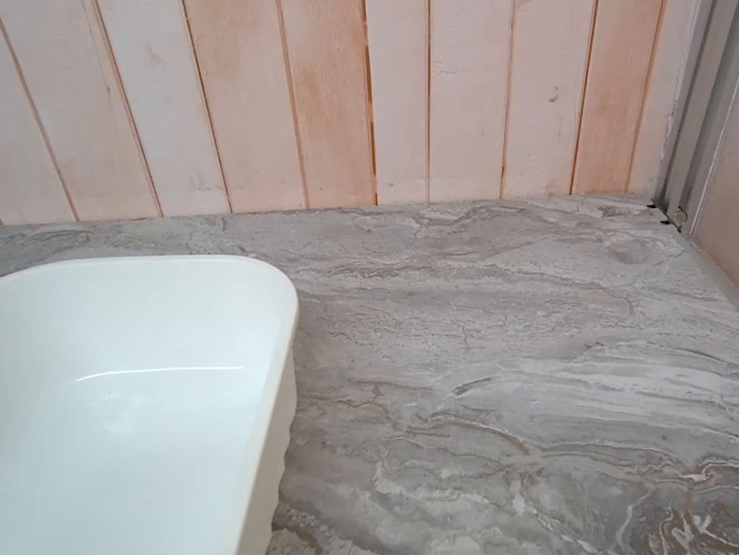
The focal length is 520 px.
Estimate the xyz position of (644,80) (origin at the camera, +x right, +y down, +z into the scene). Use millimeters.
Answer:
(241, -159, 441)

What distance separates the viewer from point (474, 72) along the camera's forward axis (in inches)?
17.57

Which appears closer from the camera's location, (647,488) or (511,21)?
(647,488)

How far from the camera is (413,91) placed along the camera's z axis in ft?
1.495

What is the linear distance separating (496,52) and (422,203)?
131 mm

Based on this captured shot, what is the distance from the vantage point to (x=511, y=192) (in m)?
0.491

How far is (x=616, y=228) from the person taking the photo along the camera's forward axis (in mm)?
399

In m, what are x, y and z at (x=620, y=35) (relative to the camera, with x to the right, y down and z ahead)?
(0.211, -0.188, 0.427)

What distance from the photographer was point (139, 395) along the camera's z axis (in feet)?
0.931

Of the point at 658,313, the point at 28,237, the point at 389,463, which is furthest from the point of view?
the point at 28,237

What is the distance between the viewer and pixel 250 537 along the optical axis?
0.158 m

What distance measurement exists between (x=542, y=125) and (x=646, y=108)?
0.307 ft

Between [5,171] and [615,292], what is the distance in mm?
520

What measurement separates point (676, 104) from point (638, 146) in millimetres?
43

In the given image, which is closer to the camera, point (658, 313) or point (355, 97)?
point (658, 313)

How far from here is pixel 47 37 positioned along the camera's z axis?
0.452 meters

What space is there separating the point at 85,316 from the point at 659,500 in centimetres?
29.3

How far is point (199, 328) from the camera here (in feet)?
0.938

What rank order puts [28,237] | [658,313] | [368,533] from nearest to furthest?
[368,533], [658,313], [28,237]

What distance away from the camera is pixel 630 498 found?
0.210 m

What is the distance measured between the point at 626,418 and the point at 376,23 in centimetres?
34.0

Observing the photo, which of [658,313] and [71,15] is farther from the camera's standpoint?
[71,15]

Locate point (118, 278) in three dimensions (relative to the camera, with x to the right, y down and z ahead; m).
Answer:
(-0.125, 0.002, 0.279)
